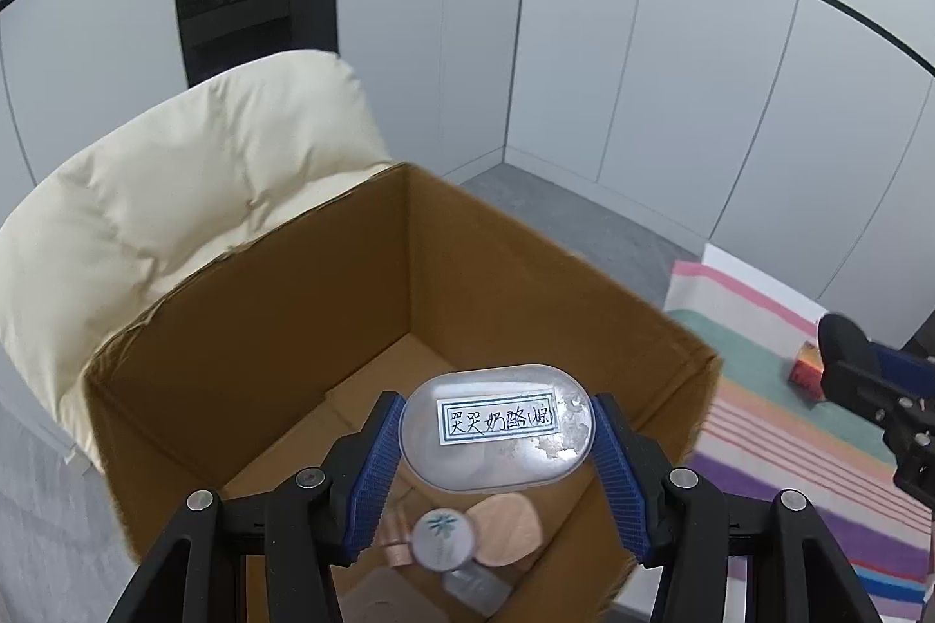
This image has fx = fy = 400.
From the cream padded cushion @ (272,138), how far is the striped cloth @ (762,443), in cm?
In the real scene, the cream padded cushion @ (272,138) and the striped cloth @ (762,443) are separated by 63.8 centimetres, point to point.

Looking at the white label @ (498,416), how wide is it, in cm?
To fit around the white label @ (498,416), the fingers should spread 1.3 centimetres.

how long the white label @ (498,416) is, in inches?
The length of the white label @ (498,416) is about 1.3 inches.

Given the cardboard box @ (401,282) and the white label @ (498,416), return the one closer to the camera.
Of the white label @ (498,416) and the cardboard box @ (401,282), the one nearer the lens is the white label.

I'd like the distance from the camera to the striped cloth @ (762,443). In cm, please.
From the viewpoint of this photo, the striped cloth @ (762,443) is 34.1 centimetres away.

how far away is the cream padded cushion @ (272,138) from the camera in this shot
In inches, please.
The estimated depth of the cream padded cushion @ (272,138) from the camera is 14.2 inches.

